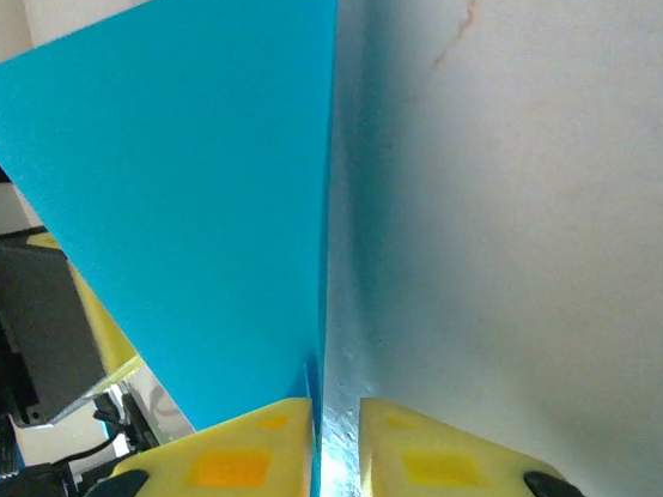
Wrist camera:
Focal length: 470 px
The range from the camera to the point at (194, 192) is 3.8 inches.
The range from the camera to the point at (570, 430) is 3.4 inches.
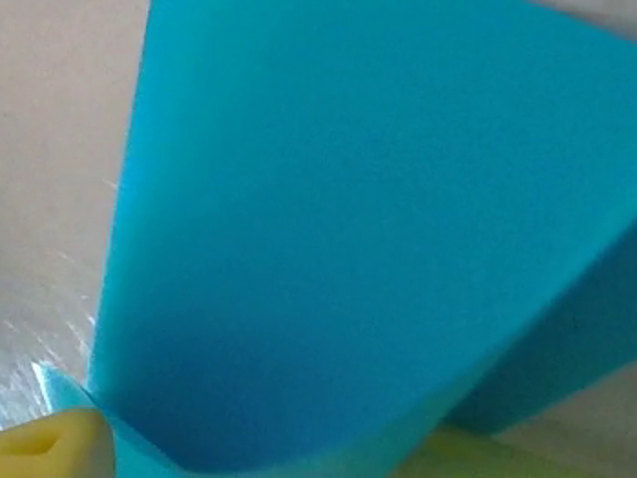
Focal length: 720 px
The range from the camera to the point at (4, 216) is 5.5 inches.
The range from the camera to the point at (33, 13) is 4.6 inches.
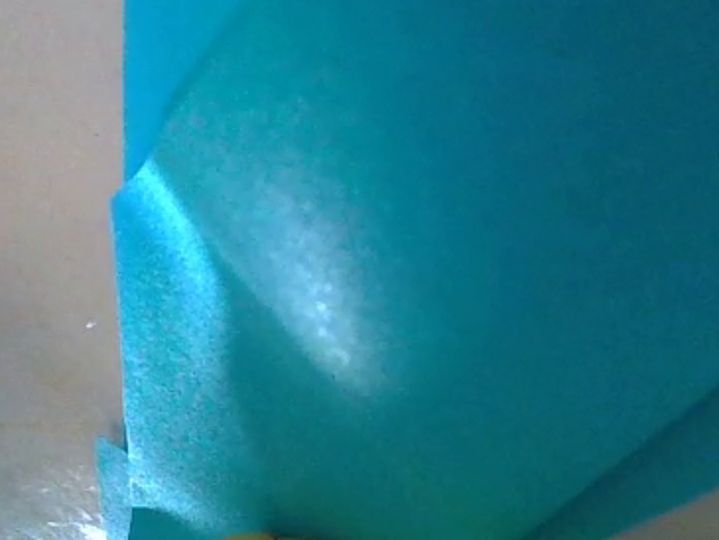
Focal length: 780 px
The range from the camera to the point at (394, 148) is 2.5 inches.
The range from the camera to the point at (225, 229) is 2.9 inches.
